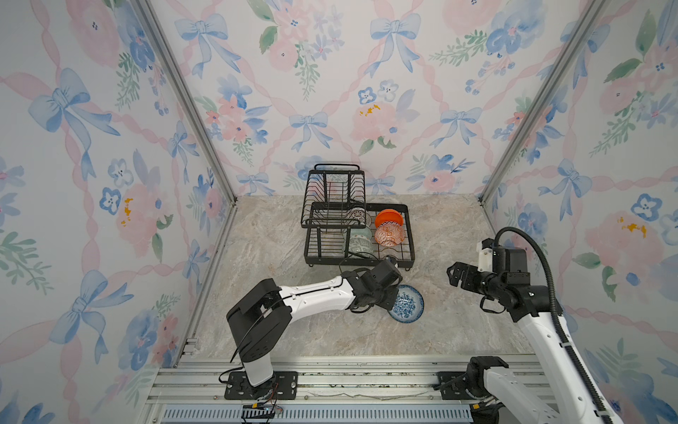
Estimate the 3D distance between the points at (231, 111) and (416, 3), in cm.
67.4
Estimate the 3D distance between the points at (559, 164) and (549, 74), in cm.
29.2
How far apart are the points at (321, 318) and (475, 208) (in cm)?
84.0
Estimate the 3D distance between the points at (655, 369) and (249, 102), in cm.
129.6
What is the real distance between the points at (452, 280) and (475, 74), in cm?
67.3
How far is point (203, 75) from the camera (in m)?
0.852
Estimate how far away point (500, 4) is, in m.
0.725
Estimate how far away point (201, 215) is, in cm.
101.0
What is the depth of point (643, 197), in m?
0.599
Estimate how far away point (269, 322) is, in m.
0.446
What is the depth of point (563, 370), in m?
0.429
